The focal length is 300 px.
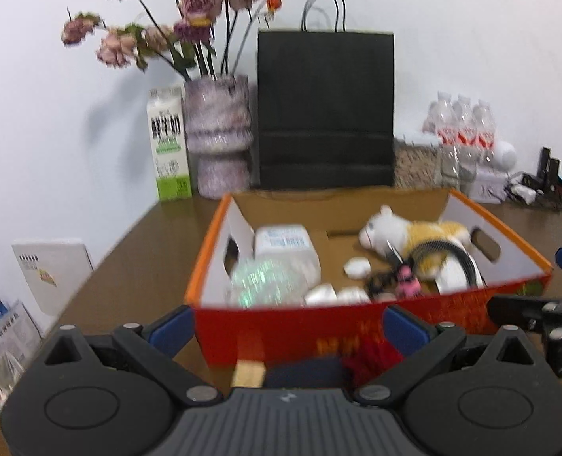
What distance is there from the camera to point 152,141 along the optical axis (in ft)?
1.764

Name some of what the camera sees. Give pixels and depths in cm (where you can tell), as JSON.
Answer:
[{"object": "black paper bag", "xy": [326, 109], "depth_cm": 50.4}, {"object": "shiny clear bag", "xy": [264, 282]}, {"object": "milk carton", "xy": [169, 144], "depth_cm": 55.0}, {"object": "white packet", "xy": [288, 247], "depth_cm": 30.7}]

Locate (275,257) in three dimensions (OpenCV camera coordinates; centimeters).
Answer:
(-0.6, 3.0, 29.9)

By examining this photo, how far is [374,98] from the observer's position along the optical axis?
485 millimetres

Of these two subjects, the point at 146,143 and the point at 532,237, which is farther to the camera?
the point at 146,143

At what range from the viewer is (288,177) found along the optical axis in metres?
0.556

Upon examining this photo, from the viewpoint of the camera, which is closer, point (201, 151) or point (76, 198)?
point (201, 151)

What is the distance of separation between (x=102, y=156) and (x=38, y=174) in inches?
11.09

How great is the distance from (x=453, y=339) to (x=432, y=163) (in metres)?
0.556

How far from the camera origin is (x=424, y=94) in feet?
1.893

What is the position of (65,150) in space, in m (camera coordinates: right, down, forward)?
(-0.604, -0.220, 0.643)

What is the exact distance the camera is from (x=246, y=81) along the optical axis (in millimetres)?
512

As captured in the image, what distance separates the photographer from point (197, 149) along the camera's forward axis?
1.734 feet

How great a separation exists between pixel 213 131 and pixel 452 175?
48.3cm

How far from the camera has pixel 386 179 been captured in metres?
0.548

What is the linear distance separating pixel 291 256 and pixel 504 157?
0.632 m

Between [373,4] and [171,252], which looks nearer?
[171,252]

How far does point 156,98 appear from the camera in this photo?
52.1 centimetres
